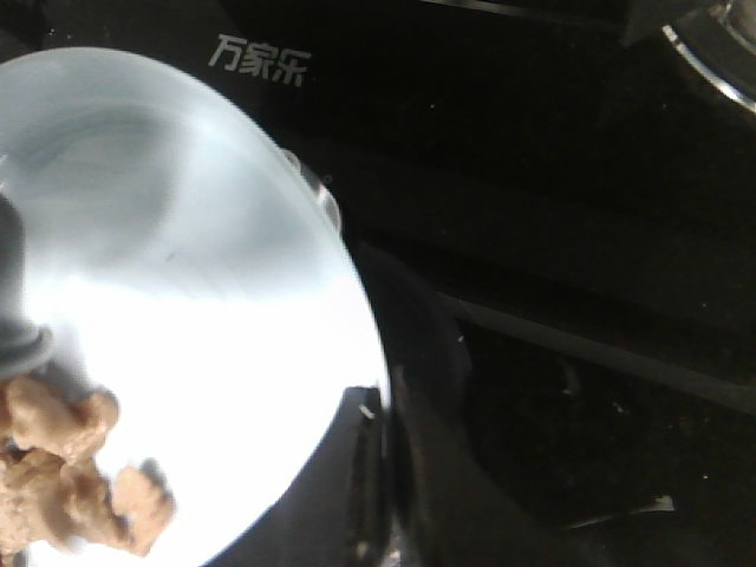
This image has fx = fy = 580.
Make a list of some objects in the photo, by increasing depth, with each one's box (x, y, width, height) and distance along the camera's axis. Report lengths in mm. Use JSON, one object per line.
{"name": "brown food piece", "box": [0, 450, 71, 111], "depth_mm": 155}
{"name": "brown food piece", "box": [112, 467, 63, 89], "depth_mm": 155}
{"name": "brown food piece", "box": [6, 376, 112, 87], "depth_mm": 156}
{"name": "brown food piece", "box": [60, 460, 69, 89], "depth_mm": 156}
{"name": "black gas stove", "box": [0, 0, 756, 567], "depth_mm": 205}

